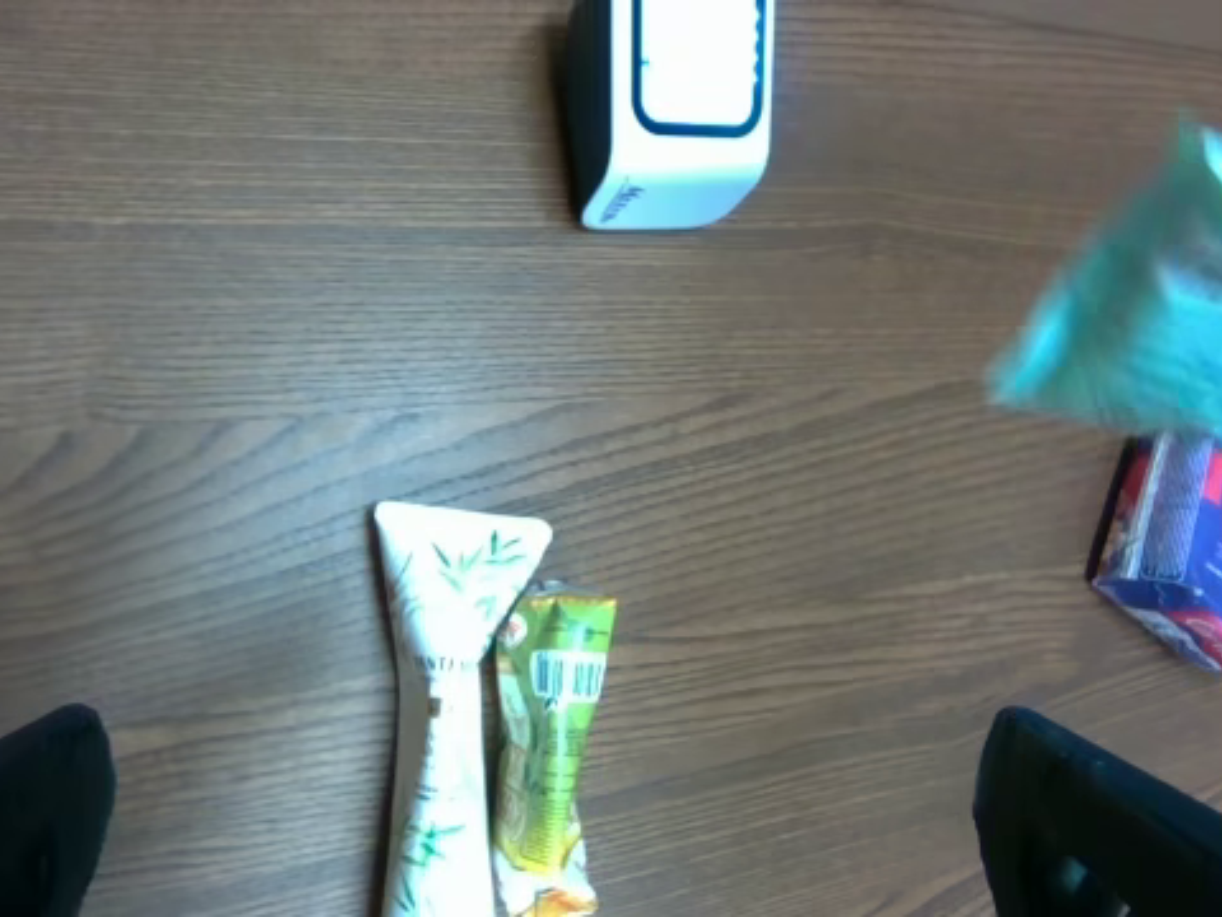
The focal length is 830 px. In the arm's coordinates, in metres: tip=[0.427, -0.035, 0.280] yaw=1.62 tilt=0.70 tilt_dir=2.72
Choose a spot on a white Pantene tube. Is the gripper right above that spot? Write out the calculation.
White Pantene tube: pixel (462, 556)
Spot straight below the gripper: (294, 632)
Gap right in the picture ≈ 0.065 m
Gap up in the picture ≈ 0.034 m
Picture right, in the arm's axes = (cos(yaw), sin(yaw)) = (cos(1.62), sin(1.62)) = (-0.049, 0.999)
Picture up, in the arm's axes = (-sin(yaw), cos(yaw)) = (-0.999, -0.049)
Move = gap right * picture right + gap up * picture up = 0.065 * (-0.049, 0.999) + 0.034 * (-0.999, -0.049) = (-0.037, 0.063) m
Target = tip + move = (0.427, -0.035) + (-0.037, 0.063) = (0.390, 0.028) m
Length of the move = sqrt((-0.037)^2 + 0.063^2) = 0.073 m
Lined up (within 0.02 m)? 0.073 >= 0.02, so no
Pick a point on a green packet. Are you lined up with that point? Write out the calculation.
Green packet: pixel (1179, 340)
Spot straight below the gripper: (294, 632)
Gap right in the picture ≈ 0.185 m
Gap up in the picture ≈ 0.082 m
Picture right, in the arm's axes = (cos(yaw), sin(yaw)) = (cos(1.62), sin(1.62)) = (-0.049, 0.999)
Picture up, in the arm's axes = (-sin(yaw), cos(yaw)) = (-0.999, -0.049)
Move = gap right * picture right + gap up * picture up = 0.185 * (-0.049, 0.999) + 0.082 * (-0.999, -0.049) = (-0.091, 0.181) m
Target = tip + move = (0.427, -0.035) + (-0.091, 0.181) = (0.336, 0.146) m
Length of the move = sqrt((-0.091)^2 + 0.181^2) = 0.203 m
Lined up (within 0.02 m)? 0.203 >= 0.02, so no
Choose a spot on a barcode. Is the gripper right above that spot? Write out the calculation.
Barcode: pixel (568, 673)
Spot straight below the gripper: (294, 632)
Gap right in the picture ≈ 0.100 m
Gap up in the picture ≈ -0.013 m
Picture right, in the arm's axes = (cos(yaw), sin(yaw)) = (cos(1.62), sin(1.62)) = (-0.049, 0.999)
Picture up, in the arm's axes = (-sin(yaw), cos(yaw)) = (-0.999, -0.049)
Move = gap right * picture right + gap up * picture up = 0.100 * (-0.049, 0.999) + (-0.013) * (-0.999, -0.049) = (0.008, 0.101) m
Target = tip + move = (0.427, -0.035) + (0.008, 0.101) = (0.435, 0.066) m
Length of the move = sqrt(0.008^2 + 0.101^2) = 0.101 m
Lined up (within 0.02 m)? 0.101 >= 0.02, so no
